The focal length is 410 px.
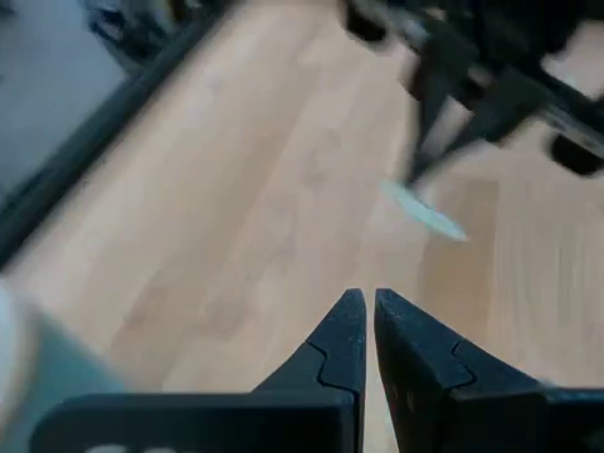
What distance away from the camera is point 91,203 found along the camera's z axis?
1.158ft

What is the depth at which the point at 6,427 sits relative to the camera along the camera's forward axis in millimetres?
139

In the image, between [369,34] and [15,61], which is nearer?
[369,34]

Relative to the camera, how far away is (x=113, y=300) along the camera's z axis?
0.965ft

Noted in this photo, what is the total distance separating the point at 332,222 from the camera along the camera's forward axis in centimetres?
31.5

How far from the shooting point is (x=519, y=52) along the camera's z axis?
0.662ft

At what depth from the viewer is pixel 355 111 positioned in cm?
39.2

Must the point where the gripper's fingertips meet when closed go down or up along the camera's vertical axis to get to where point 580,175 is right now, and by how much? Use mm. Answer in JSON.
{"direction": "up", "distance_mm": 51}

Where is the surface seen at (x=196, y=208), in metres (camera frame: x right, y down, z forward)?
(-0.085, -0.015, 0.338)

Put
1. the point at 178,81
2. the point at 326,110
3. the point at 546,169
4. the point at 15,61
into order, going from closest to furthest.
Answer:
the point at 546,169 < the point at 326,110 < the point at 178,81 < the point at 15,61

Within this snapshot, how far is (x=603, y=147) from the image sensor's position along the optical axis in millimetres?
208

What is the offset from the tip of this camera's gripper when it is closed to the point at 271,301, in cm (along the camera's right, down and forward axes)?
(-3.8, 3.1, 17.2)

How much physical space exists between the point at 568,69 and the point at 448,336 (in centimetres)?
45.1

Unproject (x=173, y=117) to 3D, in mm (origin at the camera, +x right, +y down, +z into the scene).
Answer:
(-127, -108, 412)

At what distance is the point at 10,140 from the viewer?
5.977 ft

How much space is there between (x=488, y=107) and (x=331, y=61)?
278 mm

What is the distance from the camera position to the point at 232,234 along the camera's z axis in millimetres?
318

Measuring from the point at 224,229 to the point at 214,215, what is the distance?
0.058ft

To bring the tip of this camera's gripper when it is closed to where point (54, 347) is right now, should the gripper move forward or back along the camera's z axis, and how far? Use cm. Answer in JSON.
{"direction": "forward", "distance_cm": 5.6}

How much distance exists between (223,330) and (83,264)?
0.417 feet

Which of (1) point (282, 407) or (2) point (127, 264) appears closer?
(1) point (282, 407)

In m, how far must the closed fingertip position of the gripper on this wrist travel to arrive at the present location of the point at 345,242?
0.196

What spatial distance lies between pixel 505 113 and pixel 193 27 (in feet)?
1.346

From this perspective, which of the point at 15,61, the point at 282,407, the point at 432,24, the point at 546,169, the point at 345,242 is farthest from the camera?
the point at 15,61

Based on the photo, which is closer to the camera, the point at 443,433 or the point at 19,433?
the point at 443,433

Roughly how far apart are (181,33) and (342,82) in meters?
0.206

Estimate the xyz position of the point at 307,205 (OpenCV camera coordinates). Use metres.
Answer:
(0.005, -0.017, 0.328)
